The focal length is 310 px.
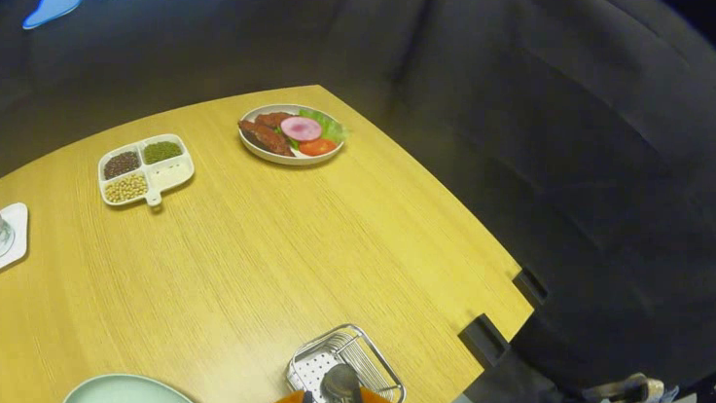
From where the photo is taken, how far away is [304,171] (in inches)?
22.67

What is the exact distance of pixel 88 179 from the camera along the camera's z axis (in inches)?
15.67

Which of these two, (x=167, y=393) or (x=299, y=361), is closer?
(x=167, y=393)

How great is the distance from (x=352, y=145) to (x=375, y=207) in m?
0.219

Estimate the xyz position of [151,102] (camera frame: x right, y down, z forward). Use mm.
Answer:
(-429, -274, 537)

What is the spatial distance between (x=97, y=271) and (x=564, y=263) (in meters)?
0.818

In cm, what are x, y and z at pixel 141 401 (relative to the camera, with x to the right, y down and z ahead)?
(-22.1, 21.7, 19.3)

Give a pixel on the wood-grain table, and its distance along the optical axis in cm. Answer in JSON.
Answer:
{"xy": [251, 267], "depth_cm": 38.7}

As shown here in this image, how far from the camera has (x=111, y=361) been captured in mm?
220

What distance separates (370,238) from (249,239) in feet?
0.614

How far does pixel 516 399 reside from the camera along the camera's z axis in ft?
4.023

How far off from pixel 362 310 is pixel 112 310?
327mm

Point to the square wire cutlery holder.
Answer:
(313, 370)

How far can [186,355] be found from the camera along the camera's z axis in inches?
10.43

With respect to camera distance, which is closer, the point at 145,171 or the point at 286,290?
the point at 286,290

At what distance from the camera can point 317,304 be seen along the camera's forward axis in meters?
0.373

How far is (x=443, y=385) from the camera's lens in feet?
1.073

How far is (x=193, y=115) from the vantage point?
2.036ft
